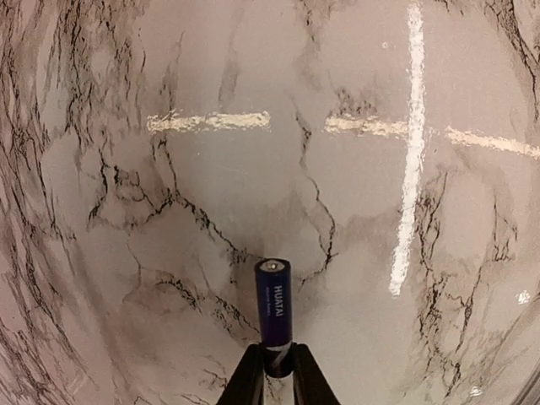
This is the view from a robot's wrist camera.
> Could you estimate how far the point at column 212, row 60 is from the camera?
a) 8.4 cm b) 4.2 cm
a
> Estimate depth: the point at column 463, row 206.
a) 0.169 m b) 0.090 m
b
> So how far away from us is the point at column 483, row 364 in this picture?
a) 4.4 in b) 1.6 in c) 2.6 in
a
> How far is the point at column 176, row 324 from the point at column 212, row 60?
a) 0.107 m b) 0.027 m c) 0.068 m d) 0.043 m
a
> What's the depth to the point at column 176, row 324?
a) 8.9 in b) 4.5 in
b
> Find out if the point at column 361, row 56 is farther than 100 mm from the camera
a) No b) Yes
a
